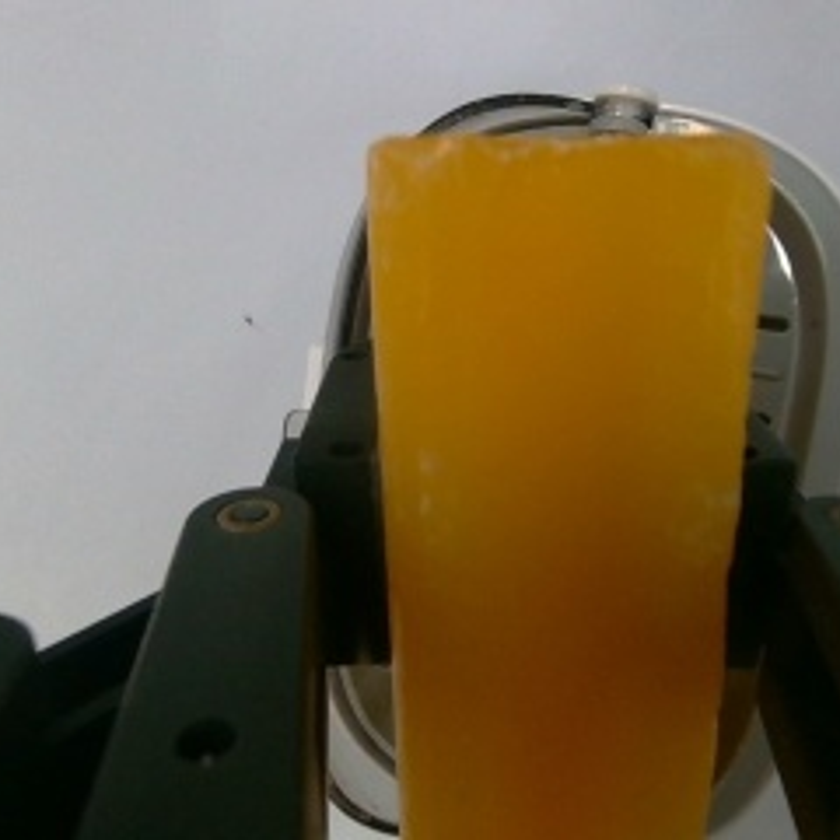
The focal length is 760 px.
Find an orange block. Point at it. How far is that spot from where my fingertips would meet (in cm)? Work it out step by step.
Where the fingertips would meet: at (530, 434), depth ≈ 11.2 cm
Orange block: at (558, 351), depth ≈ 7.0 cm
Forward = object depth - fingertip depth = 7.0 - 11.2 = -4.2 cm
Right of the fingertips ≈ -0.1 cm
Down from the fingertips ≈ -0.8 cm
Total distance = sqrt(forward^2 + right^2 + down^2) = sqrt((-4.2)^2 + (-0.1)^2 + (-0.8)^2) = 4.3 cm
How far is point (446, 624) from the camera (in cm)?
7.6
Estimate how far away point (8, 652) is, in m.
0.060
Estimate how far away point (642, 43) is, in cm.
16.3
